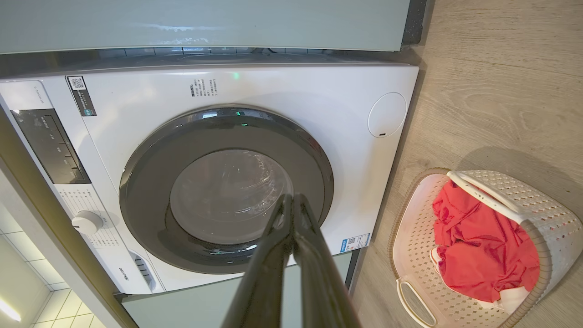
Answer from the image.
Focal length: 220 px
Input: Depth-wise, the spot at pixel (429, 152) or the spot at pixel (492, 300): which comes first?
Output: the spot at pixel (492, 300)
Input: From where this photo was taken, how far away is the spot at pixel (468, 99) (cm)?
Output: 44.7 centimetres
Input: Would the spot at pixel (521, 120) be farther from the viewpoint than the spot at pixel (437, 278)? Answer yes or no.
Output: no
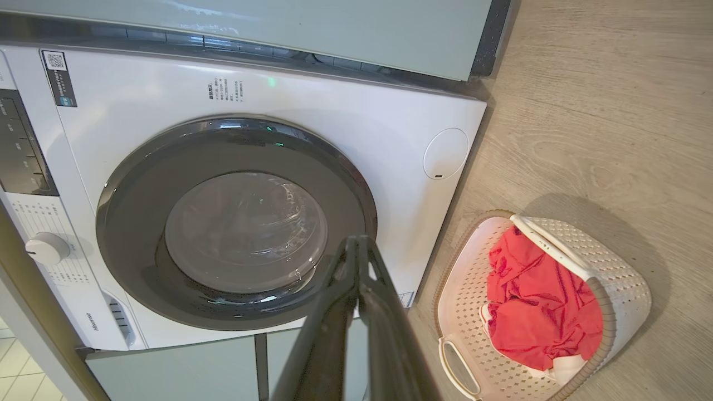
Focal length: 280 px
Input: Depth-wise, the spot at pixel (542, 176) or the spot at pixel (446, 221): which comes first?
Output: the spot at pixel (542, 176)
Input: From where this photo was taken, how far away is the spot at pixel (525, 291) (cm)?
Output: 42.4 centimetres
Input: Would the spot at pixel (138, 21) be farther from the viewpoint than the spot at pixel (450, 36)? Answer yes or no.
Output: no
